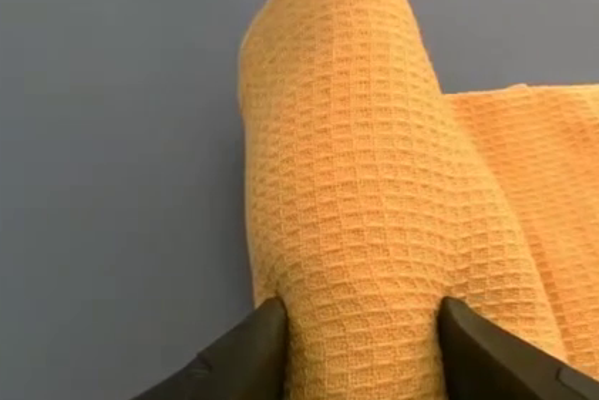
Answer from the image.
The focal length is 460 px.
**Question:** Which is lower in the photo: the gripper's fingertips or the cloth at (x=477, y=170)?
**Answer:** The gripper's fingertips are lower in the photo.

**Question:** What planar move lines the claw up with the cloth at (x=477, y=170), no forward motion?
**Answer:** Translate 30 mm to the right and 30 mm up.

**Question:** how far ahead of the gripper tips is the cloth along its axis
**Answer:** I'd say 23 mm.

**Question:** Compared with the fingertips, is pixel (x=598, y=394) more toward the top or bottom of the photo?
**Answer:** Pixel (x=598, y=394) is nearer the bottom of the photo than the fingertips.

